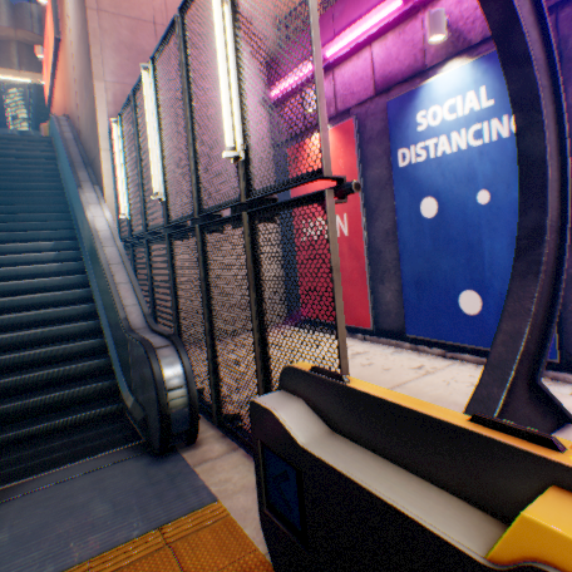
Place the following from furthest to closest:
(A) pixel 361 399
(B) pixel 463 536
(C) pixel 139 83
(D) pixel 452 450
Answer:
(C) pixel 139 83
(A) pixel 361 399
(D) pixel 452 450
(B) pixel 463 536

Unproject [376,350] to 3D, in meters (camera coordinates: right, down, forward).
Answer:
(1.74, 1.18, 7.58)

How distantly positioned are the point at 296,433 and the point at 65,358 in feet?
17.9

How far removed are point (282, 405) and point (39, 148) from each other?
12518mm

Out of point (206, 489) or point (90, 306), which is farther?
point (90, 306)

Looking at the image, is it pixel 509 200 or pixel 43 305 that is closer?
pixel 509 200

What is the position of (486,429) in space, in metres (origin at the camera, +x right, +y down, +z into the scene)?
(0.68, 0.48, 1.36)

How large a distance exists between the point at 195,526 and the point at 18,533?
144cm

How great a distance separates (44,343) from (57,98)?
14.1 metres

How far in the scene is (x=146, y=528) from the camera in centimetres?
336

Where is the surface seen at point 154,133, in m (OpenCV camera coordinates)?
(-1.84, -2.20, 5.70)

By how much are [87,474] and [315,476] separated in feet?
10.9

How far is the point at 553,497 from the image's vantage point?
1107mm

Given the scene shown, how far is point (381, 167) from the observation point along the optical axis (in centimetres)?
749

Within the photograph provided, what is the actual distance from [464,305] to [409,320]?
4.02 ft

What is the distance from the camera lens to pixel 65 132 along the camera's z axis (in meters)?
11.0

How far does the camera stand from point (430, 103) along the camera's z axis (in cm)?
617

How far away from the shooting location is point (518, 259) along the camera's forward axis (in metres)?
3.89

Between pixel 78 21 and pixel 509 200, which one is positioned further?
pixel 78 21

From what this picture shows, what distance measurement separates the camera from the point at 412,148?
21.8 ft

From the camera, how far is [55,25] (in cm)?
1247

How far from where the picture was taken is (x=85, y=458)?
15.3 feet

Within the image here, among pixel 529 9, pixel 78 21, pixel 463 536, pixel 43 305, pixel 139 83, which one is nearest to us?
pixel 463 536
